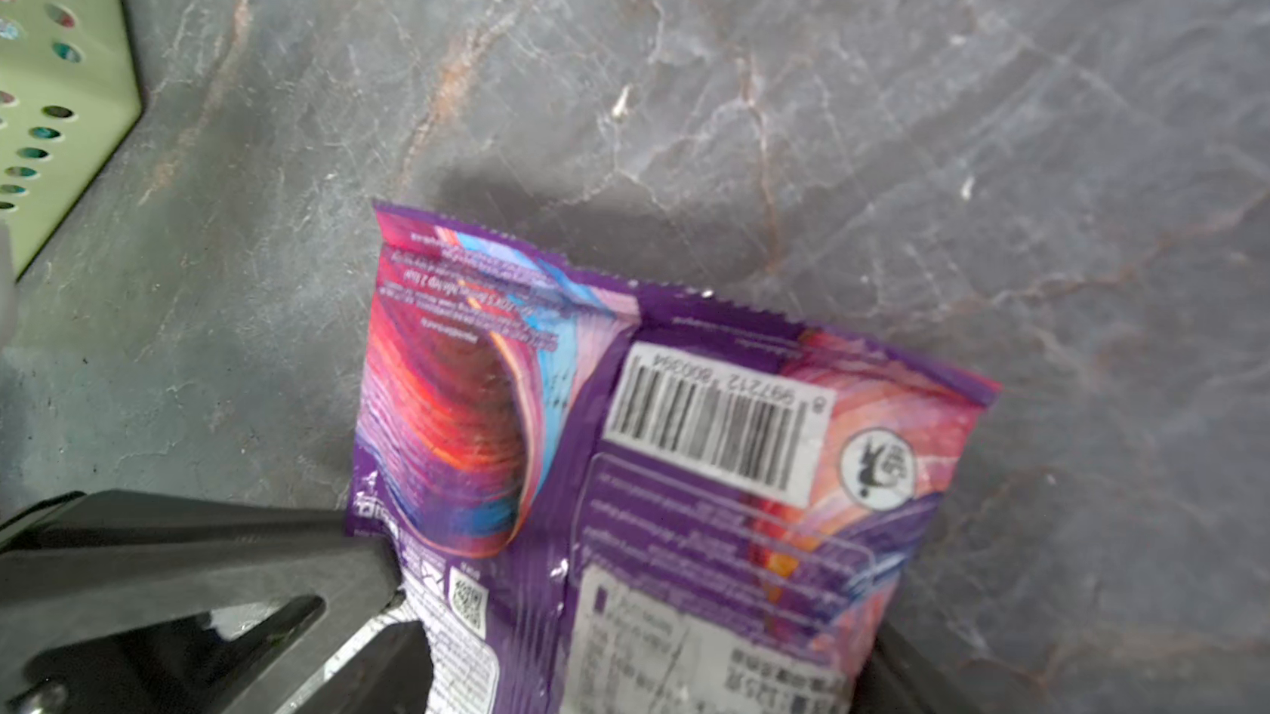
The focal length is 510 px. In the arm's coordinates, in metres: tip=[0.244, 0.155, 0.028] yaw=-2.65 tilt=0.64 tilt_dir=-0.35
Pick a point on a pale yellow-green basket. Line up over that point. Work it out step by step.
Pale yellow-green basket: pixel (46, 50)
Going straight down, the gripper lands at: (634, 660)
Error right in the image ~ -0.243 m
Error up in the image ~ 0.162 m
Image right, in the arm's axes = (cos(yaw), sin(yaw)) = (cos(-2.65), sin(-2.65)) = (-0.882, -0.472)
Image up, in the arm's axes = (-sin(yaw), cos(yaw)) = (0.472, -0.882)
Move = error right * image right + error up * image up = -0.243 * (-0.882, -0.472) + 0.162 * (0.472, -0.882) = (0.291, -0.028) m
New position = tip + move = (0.244, 0.155) + (0.291, -0.028) = (0.535, 0.127) m
Length of the move = sqrt(0.291**2 + (-0.028)**2) = 0.292 m
Lined up before the move (within 0.02 m)? 0.292 >= 0.02, so no
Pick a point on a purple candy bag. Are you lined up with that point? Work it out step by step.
Purple candy bag: pixel (655, 472)
Going straight down, the gripper lands at: (634, 660)
Error right in the image ~ 0.006 m
Error up in the image ~ 0.034 m
Image right, in the arm's axes = (cos(yaw), sin(yaw)) = (cos(-2.65), sin(-2.65)) = (-0.882, -0.472)
Image up, in the arm's axes = (-sin(yaw), cos(yaw)) = (0.472, -0.882)
Move = error right * image right + error up * image up = 0.006 * (-0.882, -0.472) + 0.034 * (0.472, -0.882) = (0.011, -0.033) m
New position = tip + move = (0.244, 0.155) + (0.011, -0.033) = (0.255, 0.122) m
Length of the move = sqrt(0.011**2 + (-0.033)**2) = 0.035 m
Lined up (within 0.02 m)? 0.035 >= 0.02, so no
